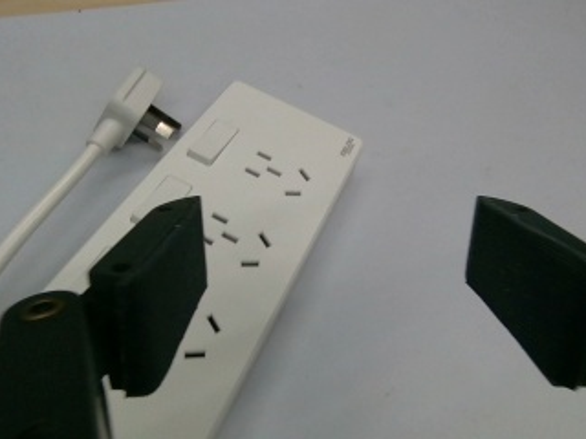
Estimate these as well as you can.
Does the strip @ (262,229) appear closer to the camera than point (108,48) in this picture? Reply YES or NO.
YES

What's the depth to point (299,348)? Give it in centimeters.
19

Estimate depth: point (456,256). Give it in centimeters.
23

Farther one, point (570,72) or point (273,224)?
point (570,72)

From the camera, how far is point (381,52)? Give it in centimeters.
31

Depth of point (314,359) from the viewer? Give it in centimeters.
19

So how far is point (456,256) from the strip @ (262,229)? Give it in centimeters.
12

